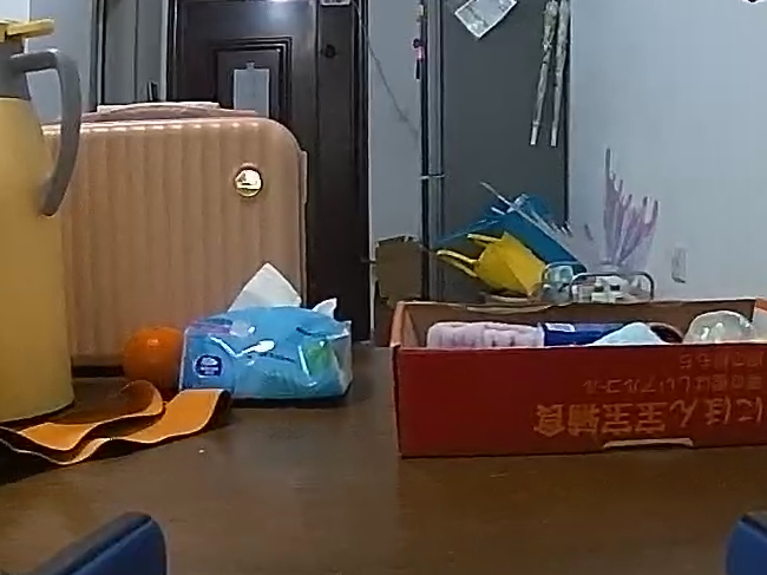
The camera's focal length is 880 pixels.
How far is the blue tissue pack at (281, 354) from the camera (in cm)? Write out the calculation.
Real size ≈ 13.4 cm
Opposite edges: (181, 356), (349, 353)
Size in the image = √((349 - 181)² + (356 - 353)²) = 168 px
Distance from the camera = focal length × real size / size in the image = 880 × 13.4 / 168 = 70.2 cm
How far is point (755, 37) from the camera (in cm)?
175.8
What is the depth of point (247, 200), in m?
0.788
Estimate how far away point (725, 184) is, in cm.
196.3
